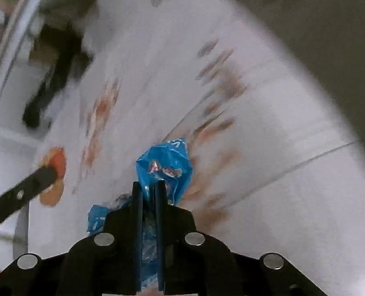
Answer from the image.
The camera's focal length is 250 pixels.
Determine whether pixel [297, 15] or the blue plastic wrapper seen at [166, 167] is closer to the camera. The blue plastic wrapper seen at [166, 167].
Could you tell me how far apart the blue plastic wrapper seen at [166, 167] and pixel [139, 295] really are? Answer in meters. 0.154 m.
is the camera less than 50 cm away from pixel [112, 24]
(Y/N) N.
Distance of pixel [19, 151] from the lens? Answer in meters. 1.591 m.
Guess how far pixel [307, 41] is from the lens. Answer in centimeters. 66.0 cm.
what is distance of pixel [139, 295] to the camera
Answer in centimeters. 20.4 cm.
